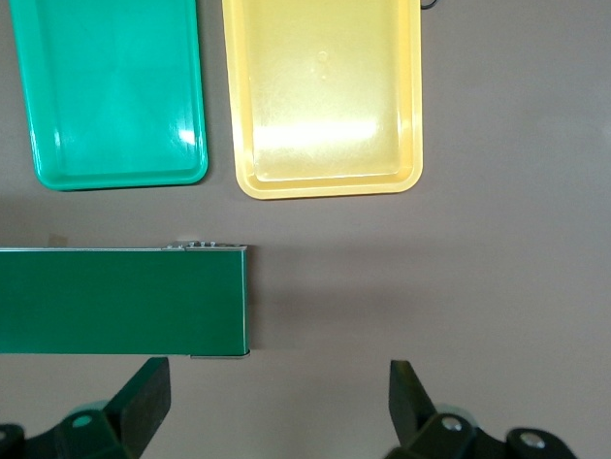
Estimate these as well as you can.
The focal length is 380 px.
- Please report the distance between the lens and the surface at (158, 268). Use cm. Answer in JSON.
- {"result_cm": 51.3}
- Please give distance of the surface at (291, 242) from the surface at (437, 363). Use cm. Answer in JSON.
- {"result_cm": 30.3}
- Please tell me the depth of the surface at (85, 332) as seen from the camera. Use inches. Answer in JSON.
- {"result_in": 20.7}
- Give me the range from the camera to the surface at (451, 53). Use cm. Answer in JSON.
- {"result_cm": 53.0}
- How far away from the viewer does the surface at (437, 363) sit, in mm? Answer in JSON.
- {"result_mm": 591}
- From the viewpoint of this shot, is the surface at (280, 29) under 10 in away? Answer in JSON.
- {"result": false}
